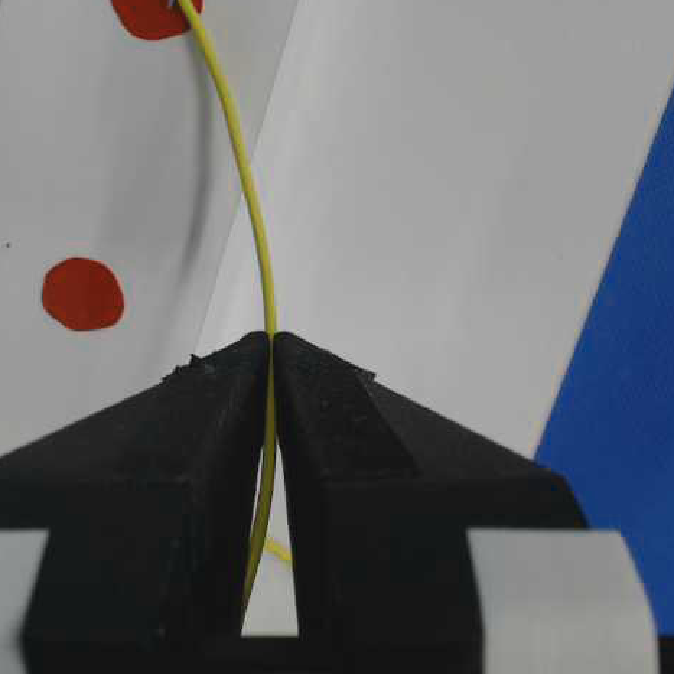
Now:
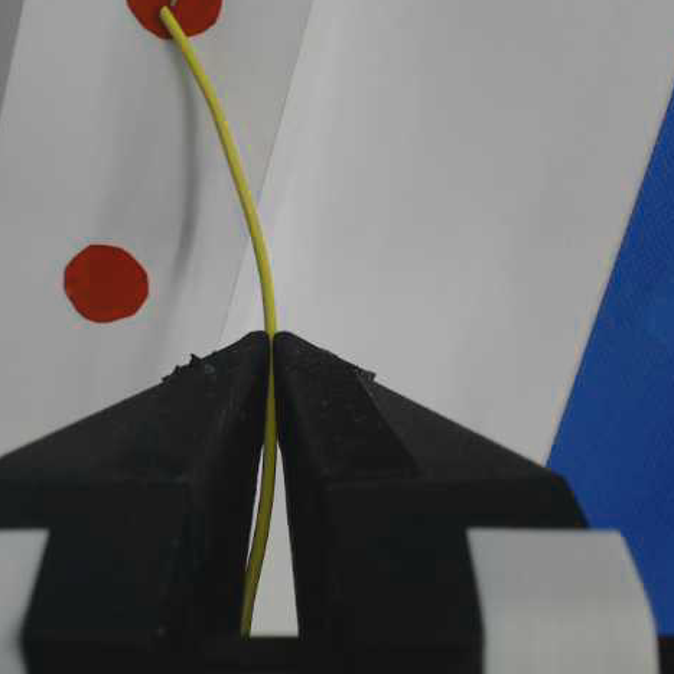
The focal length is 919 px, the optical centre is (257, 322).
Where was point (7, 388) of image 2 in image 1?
[47, 107]
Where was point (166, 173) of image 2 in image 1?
out of view
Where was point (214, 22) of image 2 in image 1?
out of view
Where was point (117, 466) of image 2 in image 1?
on the gripper
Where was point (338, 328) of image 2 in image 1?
[394, 84]
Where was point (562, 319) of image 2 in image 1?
[628, 88]
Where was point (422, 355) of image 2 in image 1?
[480, 119]
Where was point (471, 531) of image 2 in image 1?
on the gripper
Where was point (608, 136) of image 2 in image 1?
out of view
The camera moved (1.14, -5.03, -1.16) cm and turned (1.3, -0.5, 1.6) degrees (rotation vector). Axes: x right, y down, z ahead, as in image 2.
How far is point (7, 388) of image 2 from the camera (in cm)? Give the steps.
Match in image 1: (47, 107)
Lens distortion: small
Corrected for the turn = (47, 107) rotated by (-1.3, 0.5, -1.6) degrees = (51, 135)
Shift in y = 135 − 388 = -253 px
Pixels from centre = 135 − 322 = -187 px
Depth = (focal length × move down − pixels from centre × move ahead) ÷ shift = (919 × (-5.03) − (-187) × (-1.16)) ÷ (-253) = (-4622.57 − 216.92) ÷ (-253) = -4839.49 ÷ (-253) = 19.1 cm
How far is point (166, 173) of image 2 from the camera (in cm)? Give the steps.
Match in image 1: out of view, so can't triangulate
Estimated depth ≈ 18.6 cm
